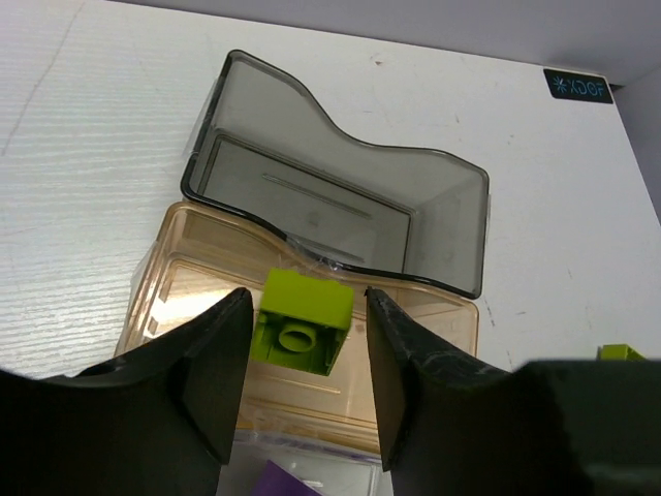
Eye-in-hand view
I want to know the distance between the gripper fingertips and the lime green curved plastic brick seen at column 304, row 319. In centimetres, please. ~1.6 cm
